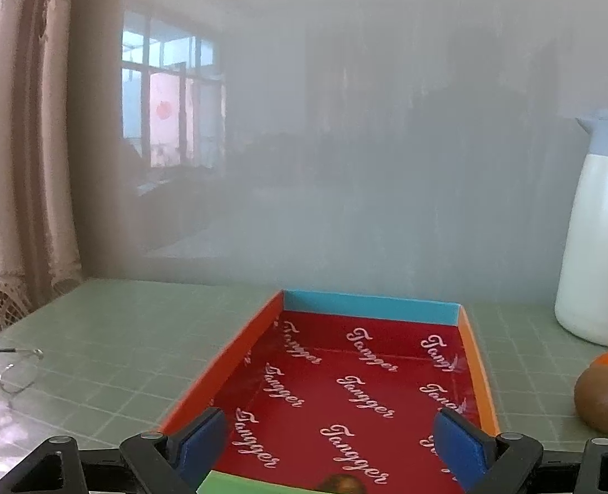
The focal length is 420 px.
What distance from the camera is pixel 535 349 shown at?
38.4 centimetres

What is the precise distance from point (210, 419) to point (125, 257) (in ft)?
2.020

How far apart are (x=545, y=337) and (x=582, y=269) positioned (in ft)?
0.294

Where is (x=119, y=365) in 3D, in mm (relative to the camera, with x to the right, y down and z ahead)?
(-180, 107, 361)

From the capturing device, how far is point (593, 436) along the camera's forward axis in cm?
23.7

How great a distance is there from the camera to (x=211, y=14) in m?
0.550

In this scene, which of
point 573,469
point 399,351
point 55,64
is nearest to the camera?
point 573,469

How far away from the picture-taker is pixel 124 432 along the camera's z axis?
26.3 centimetres

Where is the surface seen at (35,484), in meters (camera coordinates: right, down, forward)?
(-0.063, 0.050, 0.068)

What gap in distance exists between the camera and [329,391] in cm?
32.0

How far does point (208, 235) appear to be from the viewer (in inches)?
24.38

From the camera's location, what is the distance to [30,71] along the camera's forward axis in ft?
1.821

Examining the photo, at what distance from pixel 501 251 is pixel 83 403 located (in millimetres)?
514

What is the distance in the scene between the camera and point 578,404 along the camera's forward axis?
0.258m

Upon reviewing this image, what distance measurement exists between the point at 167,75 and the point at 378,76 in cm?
31.6

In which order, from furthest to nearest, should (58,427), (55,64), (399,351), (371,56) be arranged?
(55,64)
(371,56)
(399,351)
(58,427)

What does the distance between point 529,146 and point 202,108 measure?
17.94 inches

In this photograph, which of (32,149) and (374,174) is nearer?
(374,174)

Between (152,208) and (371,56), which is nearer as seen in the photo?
(371,56)

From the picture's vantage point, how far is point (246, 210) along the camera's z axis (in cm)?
59.6

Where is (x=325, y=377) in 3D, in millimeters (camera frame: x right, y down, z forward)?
(18, 110, 340)

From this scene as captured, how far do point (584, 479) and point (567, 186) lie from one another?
1.700ft

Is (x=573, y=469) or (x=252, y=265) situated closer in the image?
(x=573, y=469)
